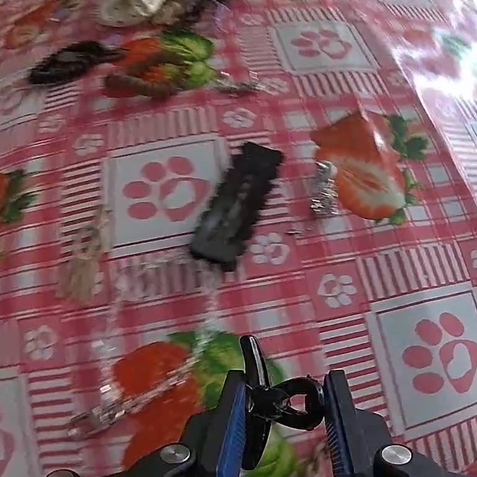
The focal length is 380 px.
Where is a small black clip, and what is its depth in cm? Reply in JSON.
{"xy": [283, 402], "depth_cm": 11.5}
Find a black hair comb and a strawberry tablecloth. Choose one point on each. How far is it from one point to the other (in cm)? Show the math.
Black hair comb: pixel (235, 207), depth: about 19.7 cm
Strawberry tablecloth: pixel (438, 255), depth: about 20.9 cm
Difference in the image plane: about 11.7 cm
Depth difference = 20.9 - 19.7 = 1.2 cm
Straight-line distance = sqrt(difference in the image plane^2 + depth difference^2) = sqrt(11.7^2 + 1.2^2) = 11.8 cm
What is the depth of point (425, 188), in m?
0.224
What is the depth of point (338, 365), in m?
0.183
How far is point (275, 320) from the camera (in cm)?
18.6
